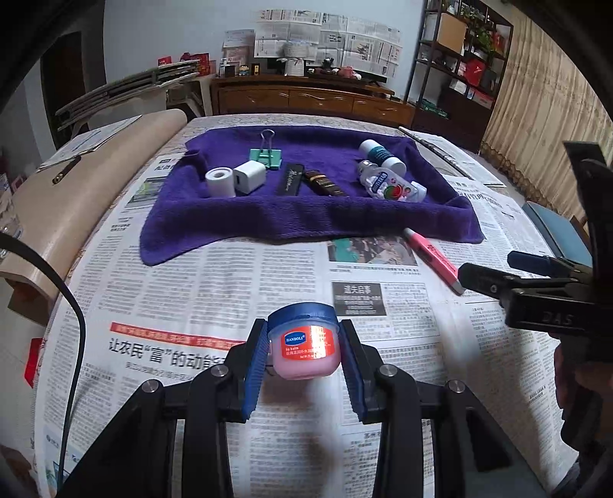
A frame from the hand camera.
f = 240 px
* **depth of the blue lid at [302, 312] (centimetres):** 11
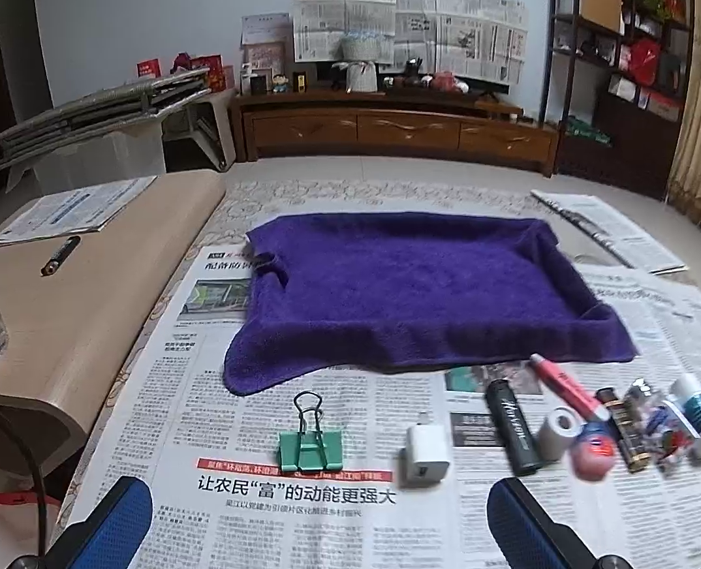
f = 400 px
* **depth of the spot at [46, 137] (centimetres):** 111
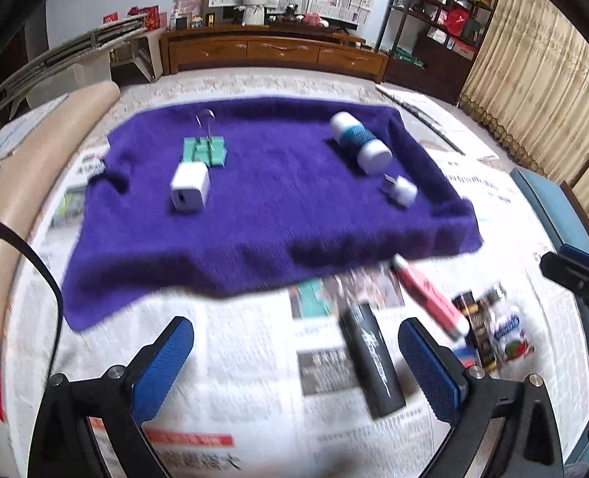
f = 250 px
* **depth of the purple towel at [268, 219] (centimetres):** 19
